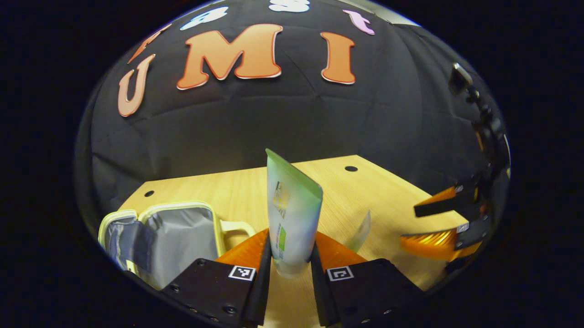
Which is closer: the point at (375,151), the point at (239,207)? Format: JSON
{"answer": "point at (239,207)"}
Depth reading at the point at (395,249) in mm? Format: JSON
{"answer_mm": 198}
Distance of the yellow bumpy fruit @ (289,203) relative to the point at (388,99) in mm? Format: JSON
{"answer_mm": null}
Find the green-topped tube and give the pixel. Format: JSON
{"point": [292, 214]}
